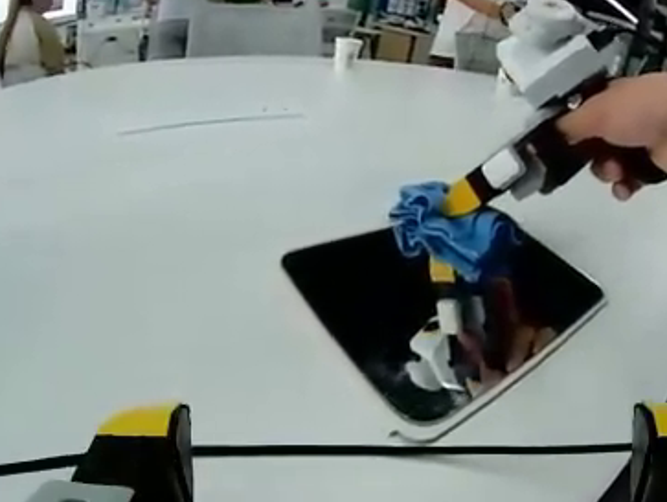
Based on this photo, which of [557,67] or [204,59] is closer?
[557,67]

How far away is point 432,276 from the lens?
11.14 inches

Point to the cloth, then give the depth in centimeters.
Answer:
(452, 232), 30.2 centimeters

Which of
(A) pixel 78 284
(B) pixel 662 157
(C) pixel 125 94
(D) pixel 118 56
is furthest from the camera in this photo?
(D) pixel 118 56

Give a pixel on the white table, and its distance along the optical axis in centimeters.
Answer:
(79,239), 28.1 centimeters

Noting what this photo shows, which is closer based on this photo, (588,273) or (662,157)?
(662,157)

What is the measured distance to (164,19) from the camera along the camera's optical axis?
1890 mm

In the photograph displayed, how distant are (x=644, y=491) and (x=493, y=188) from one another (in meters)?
0.250

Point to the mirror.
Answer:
[373,298]

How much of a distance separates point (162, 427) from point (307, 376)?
12.6 centimetres

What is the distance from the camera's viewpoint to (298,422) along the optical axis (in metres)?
0.183

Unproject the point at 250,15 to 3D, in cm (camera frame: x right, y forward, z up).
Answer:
(-28.8, 102.8, 71.1)

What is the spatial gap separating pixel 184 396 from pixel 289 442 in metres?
0.061

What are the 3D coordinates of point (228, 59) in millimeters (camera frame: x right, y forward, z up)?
(-317, 982, 528)

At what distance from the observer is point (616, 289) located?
296 millimetres

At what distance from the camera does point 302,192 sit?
1.243 feet

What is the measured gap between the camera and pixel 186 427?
99 millimetres

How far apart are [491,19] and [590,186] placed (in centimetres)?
129.3

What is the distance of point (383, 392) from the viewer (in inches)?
7.78

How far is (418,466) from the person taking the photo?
16.5 cm
